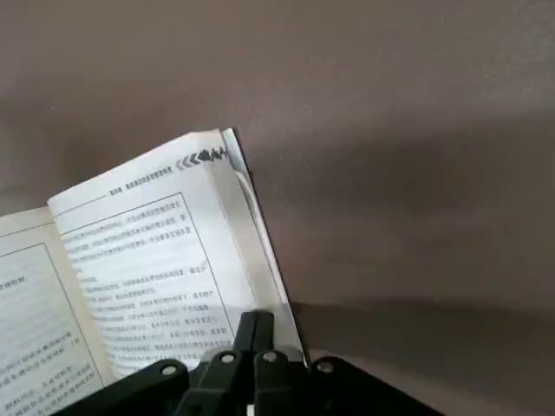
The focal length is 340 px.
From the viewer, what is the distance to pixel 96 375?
203 mm

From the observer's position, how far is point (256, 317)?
0.141m

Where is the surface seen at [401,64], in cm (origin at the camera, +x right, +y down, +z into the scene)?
(4.0, -4.7, 10.9)

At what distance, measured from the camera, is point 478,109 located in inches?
4.00

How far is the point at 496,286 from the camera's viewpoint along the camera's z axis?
111mm

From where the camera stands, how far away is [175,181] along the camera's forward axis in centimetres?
15.4

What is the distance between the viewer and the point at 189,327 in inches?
6.74

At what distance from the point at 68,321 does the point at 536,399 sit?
230 millimetres

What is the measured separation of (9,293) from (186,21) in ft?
0.553

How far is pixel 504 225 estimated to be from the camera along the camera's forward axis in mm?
105

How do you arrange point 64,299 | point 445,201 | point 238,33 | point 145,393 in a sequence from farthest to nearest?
point 64,299, point 238,33, point 445,201, point 145,393

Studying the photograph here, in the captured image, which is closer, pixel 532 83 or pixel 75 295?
pixel 532 83

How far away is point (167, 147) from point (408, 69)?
0.347 ft

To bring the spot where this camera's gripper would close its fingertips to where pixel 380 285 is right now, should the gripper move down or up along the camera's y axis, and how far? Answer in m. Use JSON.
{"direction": "up", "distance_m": 0.025}

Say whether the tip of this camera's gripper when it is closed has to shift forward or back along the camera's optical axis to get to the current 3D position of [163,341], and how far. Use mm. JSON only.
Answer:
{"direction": "forward", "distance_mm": 27}

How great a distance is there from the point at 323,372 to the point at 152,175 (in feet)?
0.379

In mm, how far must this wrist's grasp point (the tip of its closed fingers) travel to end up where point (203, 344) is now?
35

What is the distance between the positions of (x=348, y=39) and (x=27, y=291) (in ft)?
0.679

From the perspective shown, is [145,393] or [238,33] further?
[238,33]

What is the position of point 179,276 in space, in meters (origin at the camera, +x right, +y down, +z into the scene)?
(-0.049, 0.033, 0.166)

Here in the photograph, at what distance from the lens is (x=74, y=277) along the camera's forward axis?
0.206m

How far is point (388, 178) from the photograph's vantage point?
4.73 inches

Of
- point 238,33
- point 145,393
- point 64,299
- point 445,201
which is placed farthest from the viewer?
point 64,299

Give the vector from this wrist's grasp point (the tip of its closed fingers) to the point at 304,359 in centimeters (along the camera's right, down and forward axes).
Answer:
(2.1, 1.6, 0.3)

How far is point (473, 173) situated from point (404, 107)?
0.031 meters

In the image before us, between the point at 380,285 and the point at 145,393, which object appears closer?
the point at 145,393

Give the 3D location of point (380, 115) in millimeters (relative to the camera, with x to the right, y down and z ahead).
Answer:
(35, -33, 117)
